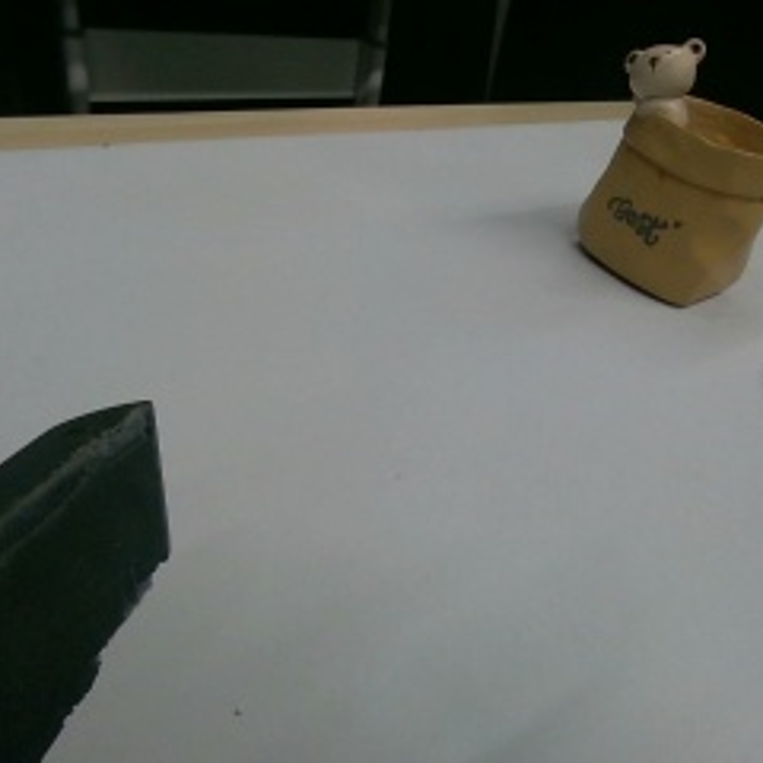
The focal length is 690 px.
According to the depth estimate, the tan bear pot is 308 mm from the camera.
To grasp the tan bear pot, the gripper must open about 73 mm.
